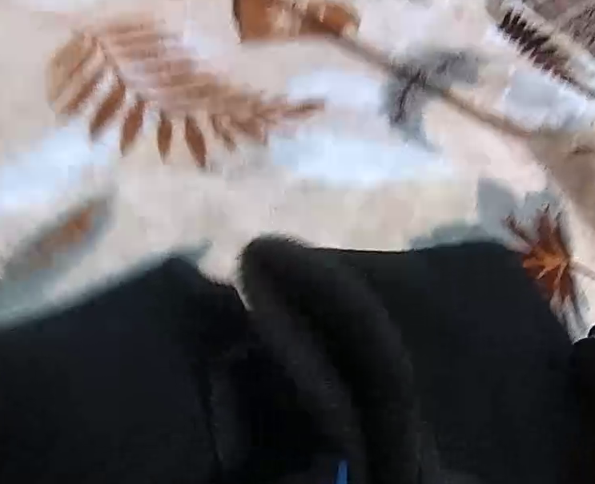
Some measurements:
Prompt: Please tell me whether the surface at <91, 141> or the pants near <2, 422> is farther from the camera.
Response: The surface at <91, 141>

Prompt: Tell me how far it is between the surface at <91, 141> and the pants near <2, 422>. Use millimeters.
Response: ~155 mm

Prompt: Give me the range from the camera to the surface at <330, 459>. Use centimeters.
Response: ~10.0 cm

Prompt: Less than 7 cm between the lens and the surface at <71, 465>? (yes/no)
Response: No

